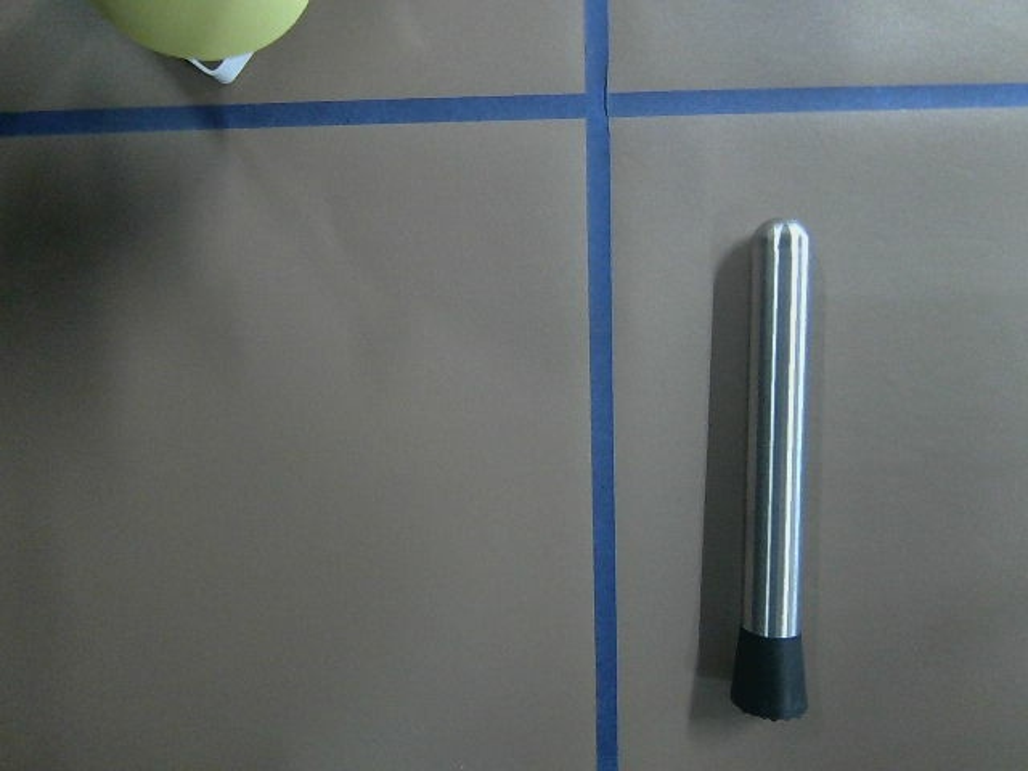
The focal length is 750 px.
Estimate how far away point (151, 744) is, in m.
0.343
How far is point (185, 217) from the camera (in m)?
0.316
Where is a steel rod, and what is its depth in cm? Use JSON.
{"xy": [778, 466], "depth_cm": 31.3}
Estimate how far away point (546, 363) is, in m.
0.324
